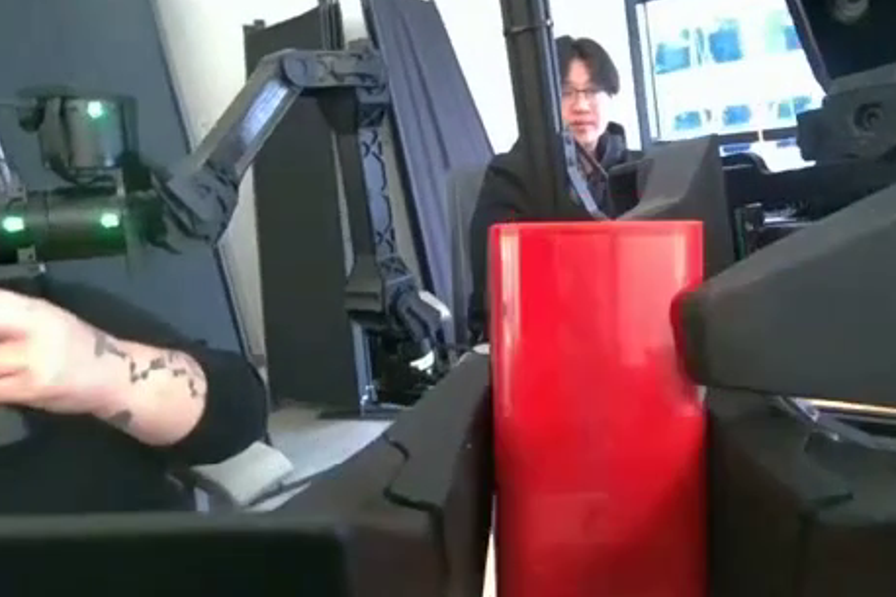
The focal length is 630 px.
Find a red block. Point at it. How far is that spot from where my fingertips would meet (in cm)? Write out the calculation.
Where the fingertips would meet: at (586, 375), depth: about 10.9 cm
Red block: at (599, 413), depth: about 7.9 cm
Forward = object depth - fingertip depth = 7.9 - 10.9 = -3.0 cm
Right of the fingertips: about -0.1 cm
Down from the fingertips: about 0.0 cm
Distance = sqrt(forward^2 + right^2 + down^2) = sqrt((-3.0)^2 + (-0.1)^2 + 0.0^2) = 3.0 cm
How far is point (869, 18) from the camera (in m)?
0.150
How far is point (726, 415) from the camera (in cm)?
8.1
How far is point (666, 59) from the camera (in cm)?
304.0
